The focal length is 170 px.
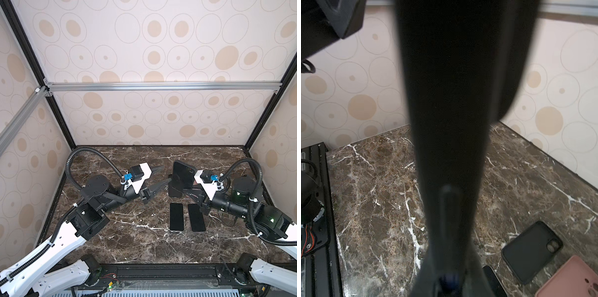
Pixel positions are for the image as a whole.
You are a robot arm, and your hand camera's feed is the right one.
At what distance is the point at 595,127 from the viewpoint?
510 millimetres

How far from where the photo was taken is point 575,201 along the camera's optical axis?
0.496 metres

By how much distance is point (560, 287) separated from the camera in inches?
13.76

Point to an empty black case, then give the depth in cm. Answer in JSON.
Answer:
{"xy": [531, 250], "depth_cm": 39.8}

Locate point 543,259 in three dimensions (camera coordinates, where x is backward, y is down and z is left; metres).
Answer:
(-0.386, 0.241, -0.218)

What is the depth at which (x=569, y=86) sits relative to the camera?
534mm

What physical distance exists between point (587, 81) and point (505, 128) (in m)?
0.325

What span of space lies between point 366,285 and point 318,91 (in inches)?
22.63

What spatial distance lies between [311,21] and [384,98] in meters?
0.630

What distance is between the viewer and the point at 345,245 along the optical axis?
405 mm

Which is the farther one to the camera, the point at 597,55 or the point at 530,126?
the point at 530,126

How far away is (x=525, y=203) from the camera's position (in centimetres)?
49.0

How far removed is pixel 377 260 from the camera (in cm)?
38.3

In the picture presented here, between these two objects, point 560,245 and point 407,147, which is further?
point 407,147

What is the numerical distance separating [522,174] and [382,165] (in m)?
0.486

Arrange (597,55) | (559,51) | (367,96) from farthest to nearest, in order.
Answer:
(367,96) > (559,51) > (597,55)

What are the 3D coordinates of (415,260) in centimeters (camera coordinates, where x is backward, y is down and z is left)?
(-38.3, 24.0, 7.8)

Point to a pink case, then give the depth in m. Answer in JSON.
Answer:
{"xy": [574, 279], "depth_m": 0.359}

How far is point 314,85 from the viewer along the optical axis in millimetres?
559
